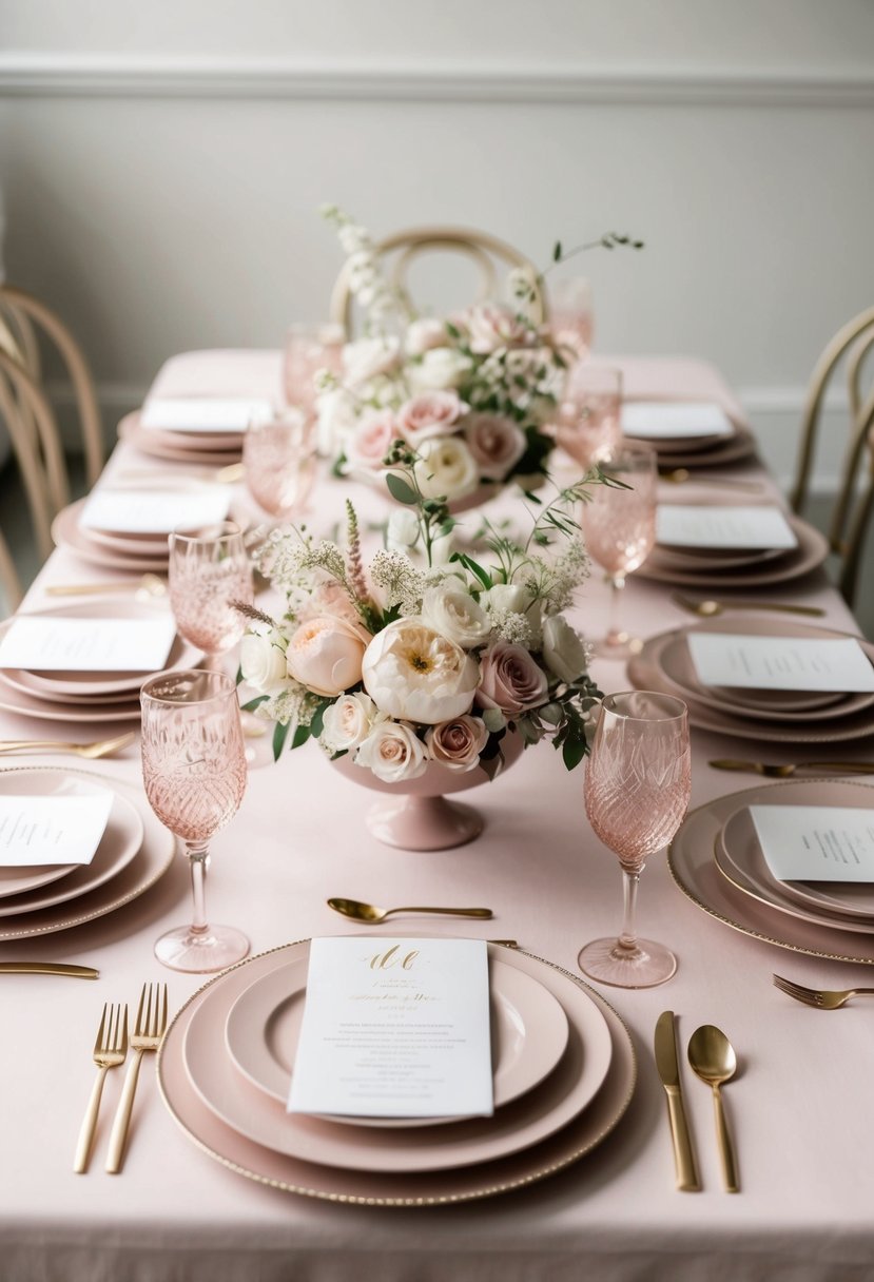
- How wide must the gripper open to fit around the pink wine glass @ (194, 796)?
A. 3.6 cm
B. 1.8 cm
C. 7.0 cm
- C
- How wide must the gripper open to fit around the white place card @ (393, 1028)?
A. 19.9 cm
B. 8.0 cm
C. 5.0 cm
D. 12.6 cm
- D
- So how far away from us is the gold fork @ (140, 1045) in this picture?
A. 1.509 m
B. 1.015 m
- A
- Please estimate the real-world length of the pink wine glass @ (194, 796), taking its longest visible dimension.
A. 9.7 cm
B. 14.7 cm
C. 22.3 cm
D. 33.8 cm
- C
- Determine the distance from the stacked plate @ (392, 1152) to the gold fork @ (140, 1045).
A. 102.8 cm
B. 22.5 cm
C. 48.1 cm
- B
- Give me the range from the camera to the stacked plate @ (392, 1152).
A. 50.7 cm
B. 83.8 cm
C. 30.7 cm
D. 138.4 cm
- D
